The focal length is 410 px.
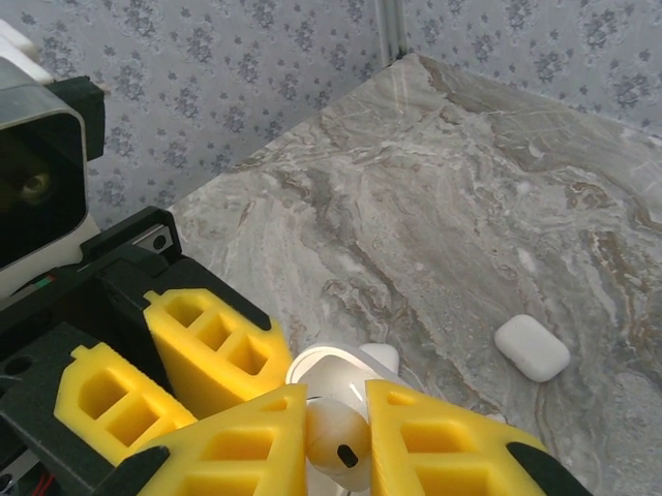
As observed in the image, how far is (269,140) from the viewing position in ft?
2.467

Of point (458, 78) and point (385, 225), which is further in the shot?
point (458, 78)

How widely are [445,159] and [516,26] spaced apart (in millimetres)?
231

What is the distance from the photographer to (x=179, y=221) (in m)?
0.599

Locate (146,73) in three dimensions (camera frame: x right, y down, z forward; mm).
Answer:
(-264, -245, 566)

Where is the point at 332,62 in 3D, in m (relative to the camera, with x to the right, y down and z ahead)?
(-0.001, -0.342, 0.743)

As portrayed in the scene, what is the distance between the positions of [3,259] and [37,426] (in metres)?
0.042

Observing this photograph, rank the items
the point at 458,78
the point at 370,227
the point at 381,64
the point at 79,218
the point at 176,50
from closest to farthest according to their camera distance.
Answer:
the point at 79,218
the point at 370,227
the point at 176,50
the point at 458,78
the point at 381,64

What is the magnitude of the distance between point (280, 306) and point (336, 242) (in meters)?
0.107

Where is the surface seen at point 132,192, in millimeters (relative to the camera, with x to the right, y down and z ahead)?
(-322, -88, 646)

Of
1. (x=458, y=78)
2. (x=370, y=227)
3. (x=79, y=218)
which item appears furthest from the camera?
(x=458, y=78)

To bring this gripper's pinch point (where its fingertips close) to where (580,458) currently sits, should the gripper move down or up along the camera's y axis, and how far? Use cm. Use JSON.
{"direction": "down", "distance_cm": 13.1}

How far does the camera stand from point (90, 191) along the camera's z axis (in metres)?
0.605

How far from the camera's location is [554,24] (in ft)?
1.762

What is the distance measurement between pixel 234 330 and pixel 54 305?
5.2cm

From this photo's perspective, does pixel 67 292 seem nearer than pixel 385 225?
Yes

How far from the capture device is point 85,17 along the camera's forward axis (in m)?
0.490

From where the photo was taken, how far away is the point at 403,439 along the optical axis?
6.7 cm

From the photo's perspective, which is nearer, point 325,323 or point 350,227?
point 325,323

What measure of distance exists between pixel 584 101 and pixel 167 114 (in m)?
0.612

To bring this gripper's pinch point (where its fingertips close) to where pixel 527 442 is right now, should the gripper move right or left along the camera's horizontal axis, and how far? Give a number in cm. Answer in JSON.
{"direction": "right", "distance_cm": 3.0}

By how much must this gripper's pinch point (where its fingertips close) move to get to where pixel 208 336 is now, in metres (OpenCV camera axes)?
(-0.039, -0.009, 0.028)

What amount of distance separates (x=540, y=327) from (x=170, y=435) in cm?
37.4

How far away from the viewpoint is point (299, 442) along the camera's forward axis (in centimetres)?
6.7

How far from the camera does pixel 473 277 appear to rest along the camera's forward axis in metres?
0.435

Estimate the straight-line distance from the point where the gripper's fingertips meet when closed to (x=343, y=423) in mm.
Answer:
11

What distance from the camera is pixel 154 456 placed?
2.42 inches
